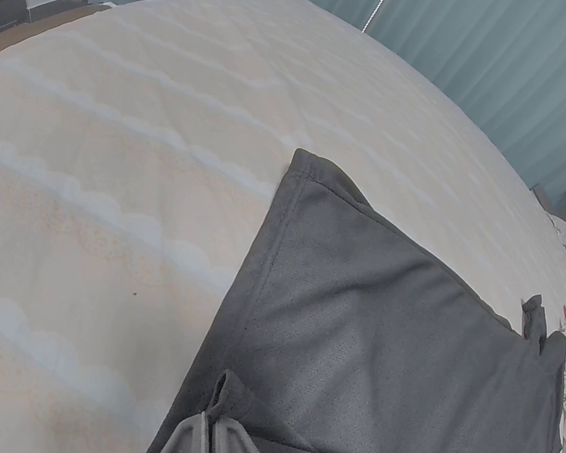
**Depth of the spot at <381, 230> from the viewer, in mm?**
210 mm

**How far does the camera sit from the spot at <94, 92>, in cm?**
17.9 cm

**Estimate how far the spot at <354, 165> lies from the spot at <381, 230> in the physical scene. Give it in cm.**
8.4 cm

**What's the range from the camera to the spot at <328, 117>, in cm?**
30.8 cm

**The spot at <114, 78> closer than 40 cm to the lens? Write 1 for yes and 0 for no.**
1

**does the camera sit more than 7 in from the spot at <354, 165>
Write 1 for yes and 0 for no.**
1

